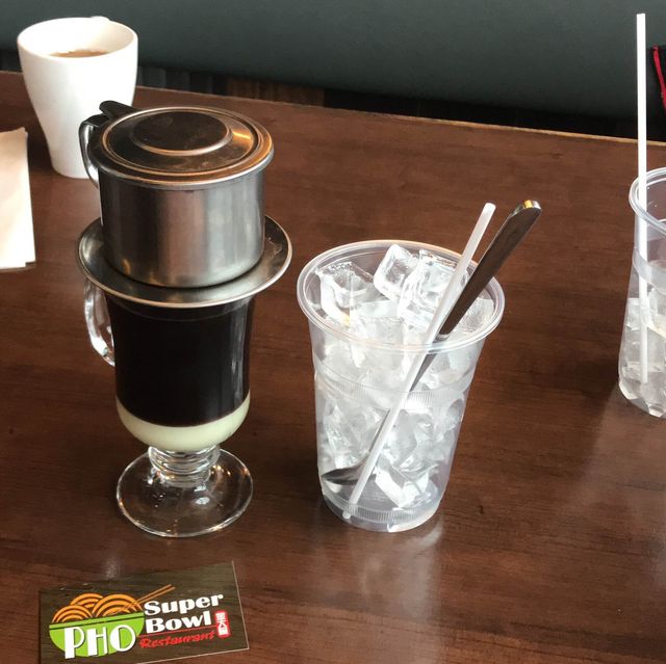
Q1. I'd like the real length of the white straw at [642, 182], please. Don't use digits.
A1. Twenty centimetres.

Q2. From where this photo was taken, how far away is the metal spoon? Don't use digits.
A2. Sixty-three centimetres.

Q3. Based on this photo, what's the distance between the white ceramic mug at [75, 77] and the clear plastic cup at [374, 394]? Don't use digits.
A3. Forty-one centimetres.

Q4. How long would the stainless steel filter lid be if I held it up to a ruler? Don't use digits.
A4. Eight centimetres.

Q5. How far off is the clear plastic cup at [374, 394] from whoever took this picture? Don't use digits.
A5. Sixty-seven centimetres.

